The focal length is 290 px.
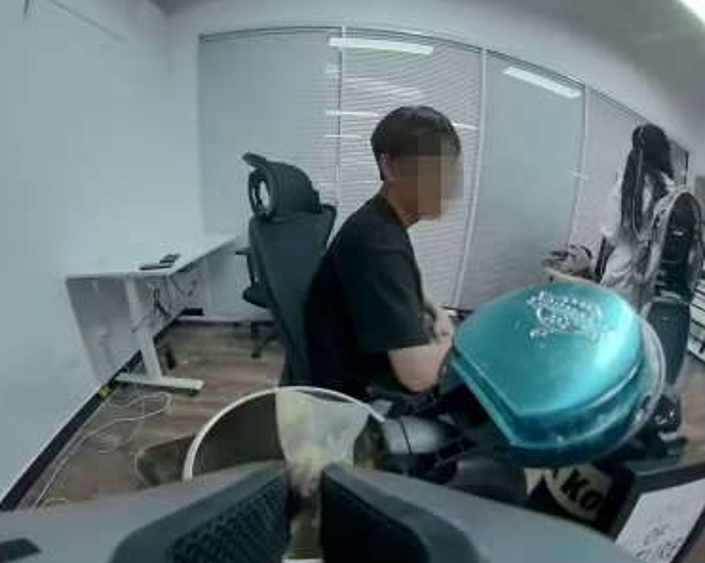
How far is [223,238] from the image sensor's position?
6.820ft

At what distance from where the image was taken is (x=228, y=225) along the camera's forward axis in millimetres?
2286

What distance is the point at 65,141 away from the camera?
0.984 m

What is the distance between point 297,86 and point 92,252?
1.876 meters

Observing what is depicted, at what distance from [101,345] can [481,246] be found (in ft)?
9.572

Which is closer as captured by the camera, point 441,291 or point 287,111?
point 287,111

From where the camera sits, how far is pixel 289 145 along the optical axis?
7.139 feet

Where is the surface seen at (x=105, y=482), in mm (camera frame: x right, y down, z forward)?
(-1057, 852, 778)

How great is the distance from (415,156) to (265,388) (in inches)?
58.34

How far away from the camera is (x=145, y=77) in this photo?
61.15 inches

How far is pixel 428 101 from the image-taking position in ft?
7.101

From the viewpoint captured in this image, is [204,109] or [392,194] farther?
[204,109]

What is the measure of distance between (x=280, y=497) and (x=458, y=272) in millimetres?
2620

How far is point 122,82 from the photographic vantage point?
1.347 meters

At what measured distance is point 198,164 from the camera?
2.125 meters

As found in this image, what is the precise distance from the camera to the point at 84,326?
44.62 inches

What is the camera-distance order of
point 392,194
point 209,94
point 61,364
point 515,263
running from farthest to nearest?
point 515,263 > point 209,94 > point 61,364 > point 392,194

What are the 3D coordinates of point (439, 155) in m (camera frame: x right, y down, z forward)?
(0.194, -0.278, 0.621)

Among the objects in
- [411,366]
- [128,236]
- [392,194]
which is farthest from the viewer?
[128,236]

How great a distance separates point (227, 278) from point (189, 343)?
2.092 ft

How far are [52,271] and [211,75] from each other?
1.920 meters

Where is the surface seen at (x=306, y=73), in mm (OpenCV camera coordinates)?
(-302, -1639, 2034)

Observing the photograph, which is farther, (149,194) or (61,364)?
(149,194)
